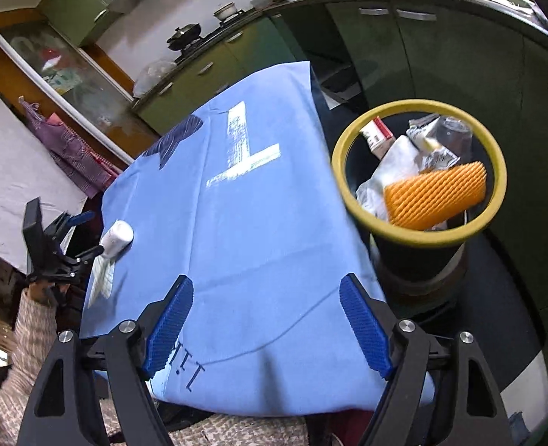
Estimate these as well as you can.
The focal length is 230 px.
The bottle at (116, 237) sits 13.8 in from the camera.
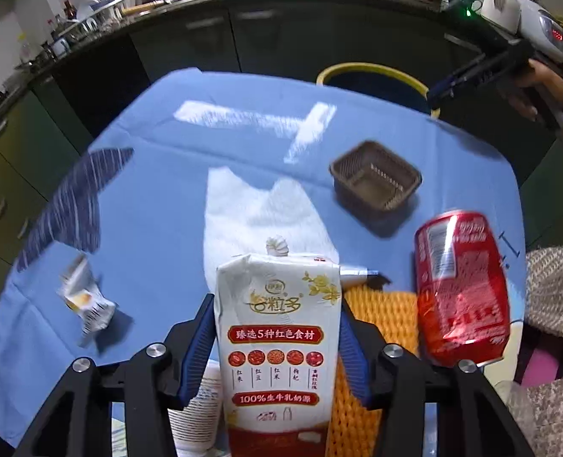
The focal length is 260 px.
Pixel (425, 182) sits 9.5 in from the camera.
